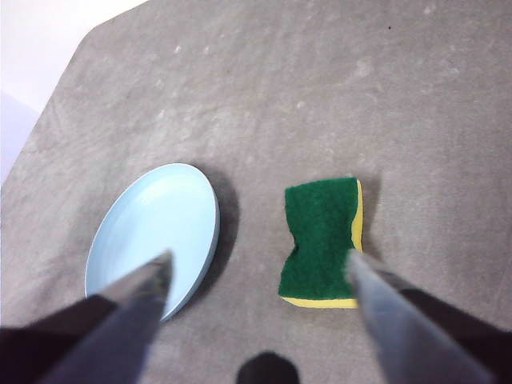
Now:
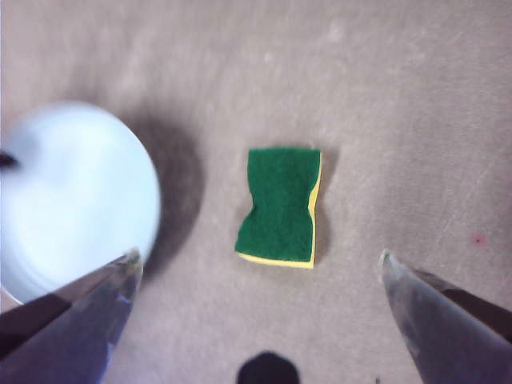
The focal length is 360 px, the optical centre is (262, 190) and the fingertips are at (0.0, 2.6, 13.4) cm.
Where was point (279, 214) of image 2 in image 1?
[320, 248]
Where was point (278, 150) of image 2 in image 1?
[312, 184]
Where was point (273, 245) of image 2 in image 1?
[316, 283]
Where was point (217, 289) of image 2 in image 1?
[268, 343]
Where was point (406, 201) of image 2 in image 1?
[464, 219]
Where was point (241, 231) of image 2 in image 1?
[283, 273]
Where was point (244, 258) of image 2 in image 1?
[291, 303]
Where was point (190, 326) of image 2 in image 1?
out of view
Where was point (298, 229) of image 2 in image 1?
[342, 262]
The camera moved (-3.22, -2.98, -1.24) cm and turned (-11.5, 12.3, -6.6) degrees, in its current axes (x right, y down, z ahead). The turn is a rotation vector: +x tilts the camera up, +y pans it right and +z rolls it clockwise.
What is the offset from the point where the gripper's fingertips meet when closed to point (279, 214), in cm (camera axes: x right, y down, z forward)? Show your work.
Same point in image 1: (320, 248)
Lens distortion: small
Without the rotation = (320, 248) rotated by (11.5, -12.3, 6.6) degrees = (239, 177)
Shift in x = 239 - 279 = -40 px
Pixels from centre = 239 - 262 = -23 px
Depth = (focal length * move right - pixels from centre * move ahead) / shift = (360 * (-3.22) - (-23) * (-1.24)) / (-40) = (-1159.2 - 28.52) / (-40) = -1187.72 / (-40) = 29.7 cm
Right of the camera = (x - centre x) * depth / focal length = (279 - 262) * 29.7 / 360 = 1.4 cm
Down from the camera = (y - centre y) * depth / focal length = (214 - 190) * 29.7 / 360 = 2.0 cm
From the fingertips = (right, down, depth) - fingertips = (1.4, 2.0, 29.7) - (0.0, 2.6, 13.4) = (1.4, -0.6, 16.3) cm
If I closed now, would that point be between the fingertips? no
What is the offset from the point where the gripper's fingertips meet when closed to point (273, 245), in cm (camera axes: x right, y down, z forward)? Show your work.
Same point in image 1: (316, 283)
Lens distortion: small
Without the rotation = (316, 283) rotated by (11.5, -12.3, 6.6) degrees = (231, 209)
Shift in x = 231 - 273 = -42 px
Pixels from centre = 231 - 262 = -31 px
Depth = (focal length * move right - pixels from centre * move ahead) / shift = (360 * (-3.22) - (-31) * (-1.24)) / (-42) = (-1159.2 - 38.44) / (-42) = -1197.64 / (-42) = 28.5 cm
Right of the camera = (x - centre x) * depth / focal length = (273 - 262) * 28.5 / 360 = 0.9 cm
Down from the camera = (y - centre y) * depth / focal length = (245 - 190) * 28.5 / 360 = 4.4 cm
From the fingertips = (right, down, depth) - fingertips = (0.9, 4.4, 28.5) - (0.0, 2.6, 13.4) = (0.9, 1.8, 15.1) cm
If I closed now, would that point be between the fingertips? no
